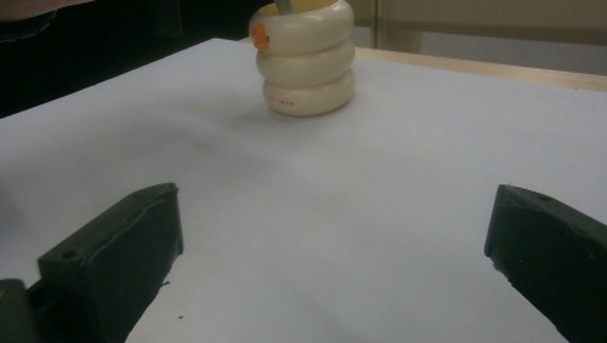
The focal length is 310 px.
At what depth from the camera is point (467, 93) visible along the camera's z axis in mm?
328

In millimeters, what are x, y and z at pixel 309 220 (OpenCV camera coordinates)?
(5, 34, 216)

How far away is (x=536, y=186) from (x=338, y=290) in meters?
0.159

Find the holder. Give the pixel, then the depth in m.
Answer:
[308, 60], 0.288 m

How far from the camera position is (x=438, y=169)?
241 mm

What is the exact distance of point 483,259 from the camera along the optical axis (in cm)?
17.8

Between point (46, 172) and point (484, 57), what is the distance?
5.830 ft

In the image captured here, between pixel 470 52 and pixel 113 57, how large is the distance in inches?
62.76

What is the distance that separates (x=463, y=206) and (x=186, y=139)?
0.262 metres

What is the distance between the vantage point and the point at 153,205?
2.80 inches

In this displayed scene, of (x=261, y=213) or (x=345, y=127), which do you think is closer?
(x=261, y=213)

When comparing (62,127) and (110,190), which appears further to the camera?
(62,127)

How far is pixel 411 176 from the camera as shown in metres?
0.239

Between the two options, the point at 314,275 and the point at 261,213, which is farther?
the point at 261,213

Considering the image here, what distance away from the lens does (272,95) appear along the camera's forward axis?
1.062 ft

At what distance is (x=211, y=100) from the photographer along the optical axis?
0.388 m

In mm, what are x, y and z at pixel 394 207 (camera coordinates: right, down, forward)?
(63, 26, 216)

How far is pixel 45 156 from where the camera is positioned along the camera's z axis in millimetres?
329
